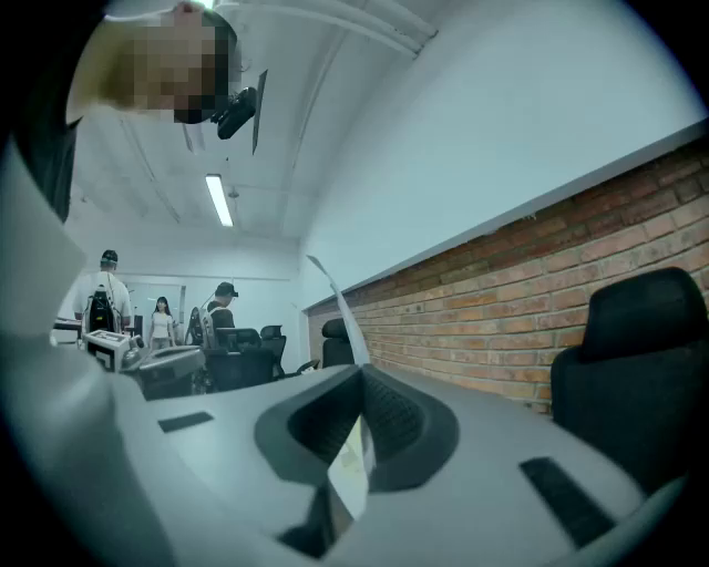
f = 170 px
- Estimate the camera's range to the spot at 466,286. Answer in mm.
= 635
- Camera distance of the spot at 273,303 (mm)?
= 3342
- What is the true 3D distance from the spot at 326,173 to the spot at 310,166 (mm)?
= 242
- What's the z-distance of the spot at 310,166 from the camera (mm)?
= 1960
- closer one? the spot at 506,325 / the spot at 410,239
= spot at 506,325
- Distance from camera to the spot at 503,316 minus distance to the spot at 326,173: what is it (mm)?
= -1619
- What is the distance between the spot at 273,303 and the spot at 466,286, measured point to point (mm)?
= 3599
